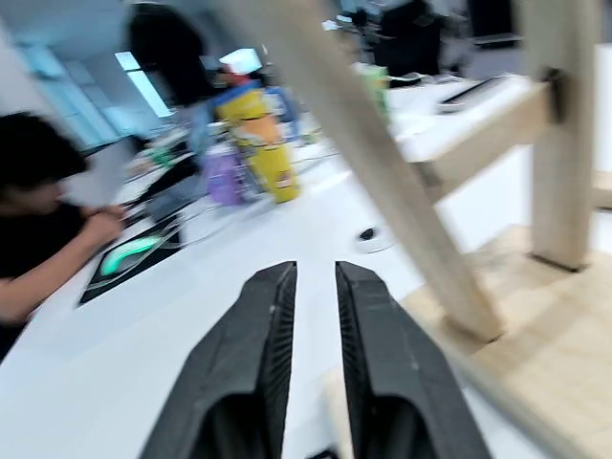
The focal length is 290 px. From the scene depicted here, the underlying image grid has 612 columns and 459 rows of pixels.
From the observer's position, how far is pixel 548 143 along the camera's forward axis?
0.18 meters

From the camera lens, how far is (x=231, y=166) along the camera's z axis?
0.62m

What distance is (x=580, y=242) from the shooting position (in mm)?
197

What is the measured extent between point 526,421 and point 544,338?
0.163 feet

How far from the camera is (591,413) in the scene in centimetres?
14.0

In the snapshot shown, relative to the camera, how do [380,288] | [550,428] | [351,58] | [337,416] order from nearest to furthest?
[380,288], [351,58], [550,428], [337,416]

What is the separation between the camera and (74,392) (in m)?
0.35

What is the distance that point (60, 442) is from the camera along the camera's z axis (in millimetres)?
288

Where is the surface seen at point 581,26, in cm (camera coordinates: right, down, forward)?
(14.0, -11.6, 14.5)

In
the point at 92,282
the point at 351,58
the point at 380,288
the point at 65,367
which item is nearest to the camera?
the point at 380,288

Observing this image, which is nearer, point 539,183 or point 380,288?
point 380,288

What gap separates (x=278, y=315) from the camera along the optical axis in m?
0.07

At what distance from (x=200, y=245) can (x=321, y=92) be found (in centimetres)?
51.9

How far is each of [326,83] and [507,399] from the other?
7.51 inches

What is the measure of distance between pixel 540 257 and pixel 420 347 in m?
0.22

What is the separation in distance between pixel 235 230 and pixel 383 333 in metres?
0.53

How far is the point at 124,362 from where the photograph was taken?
14.04 inches

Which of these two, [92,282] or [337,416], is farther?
[92,282]

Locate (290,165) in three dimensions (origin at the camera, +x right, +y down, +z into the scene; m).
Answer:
(-0.043, -0.165, 0.570)

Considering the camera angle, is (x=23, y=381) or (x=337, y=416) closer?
(x=337, y=416)

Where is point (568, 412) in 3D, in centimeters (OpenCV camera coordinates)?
(13.0, 8.3, 14.5)

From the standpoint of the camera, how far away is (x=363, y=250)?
350 mm

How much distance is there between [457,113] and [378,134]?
572 mm
